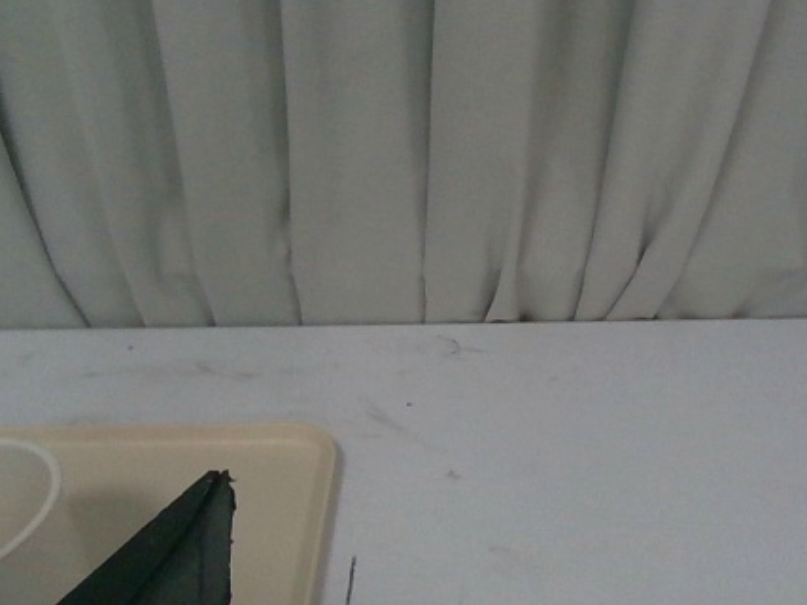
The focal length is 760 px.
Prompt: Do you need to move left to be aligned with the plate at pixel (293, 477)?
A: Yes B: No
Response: A: Yes

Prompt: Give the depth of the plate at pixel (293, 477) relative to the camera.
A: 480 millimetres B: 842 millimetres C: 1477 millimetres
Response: A: 480 millimetres

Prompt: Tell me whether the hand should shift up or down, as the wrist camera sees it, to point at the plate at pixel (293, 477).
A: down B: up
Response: A: down

